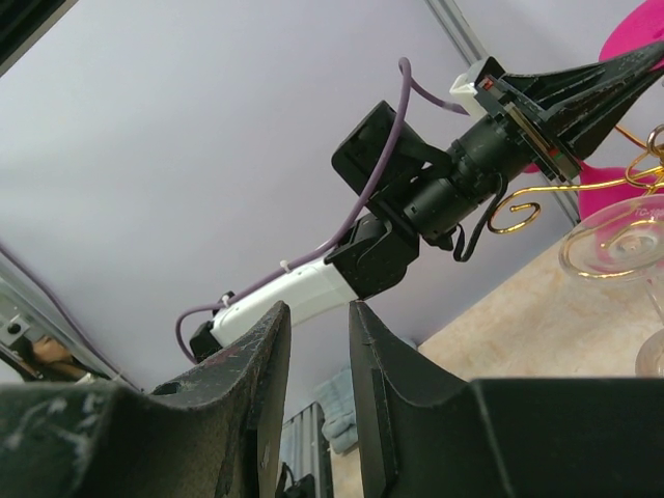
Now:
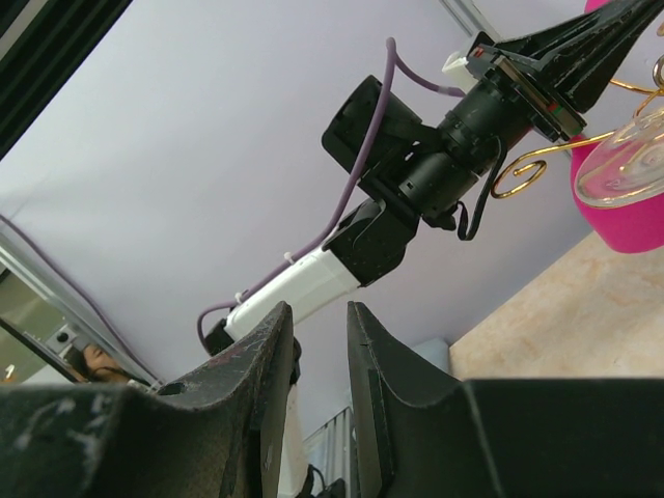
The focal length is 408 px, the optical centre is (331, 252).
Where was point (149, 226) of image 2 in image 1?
[117, 215]
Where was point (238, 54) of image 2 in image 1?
[222, 41]
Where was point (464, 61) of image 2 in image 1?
[472, 89]
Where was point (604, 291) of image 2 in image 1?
[566, 301]
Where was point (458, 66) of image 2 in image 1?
[466, 93]
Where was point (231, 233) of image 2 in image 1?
[205, 226]
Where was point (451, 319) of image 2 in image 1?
[420, 319]
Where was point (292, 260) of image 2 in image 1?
[287, 269]
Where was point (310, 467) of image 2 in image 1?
[284, 464]
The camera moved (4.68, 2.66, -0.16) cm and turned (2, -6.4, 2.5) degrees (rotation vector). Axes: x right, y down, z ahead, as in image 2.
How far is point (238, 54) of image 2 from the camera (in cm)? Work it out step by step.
Same point in image 1: (222, 41)
Lens distortion: small
With the camera's turn undone = (222, 41) rotated by (-2, 6.4, -2.5) degrees = (263, 67)
Shift in x = 263 − 238 = 25 px
Pixels from centre = 263 − 331 = -68 px
Depth = (focal length × move right − pixels from centre × move ahead) / shift = (408 × 4.68 − (-68) × (-0.16)) / 25 = (1909.44 − 10.88) / 25 = 1898.56 / 25 = 75.9 cm
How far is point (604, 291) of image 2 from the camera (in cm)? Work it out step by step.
Same point in image 1: (566, 301)
Lens distortion: small
With the camera's turn undone = (566, 301) rotated by (-2, 6.4, -2.5) degrees = (635, 308)
Shift in x = 635 − 604 = 31 px
Pixels from centre = 635 − 331 = 304 px
Depth = (focal length × move right − pixels from centre × move ahead) / shift = (408 × 4.68 − 304 × (-0.16)) / 31 = (1909.44 − (-48.64)) / 31 = 1958.08 / 31 = 63.2 cm
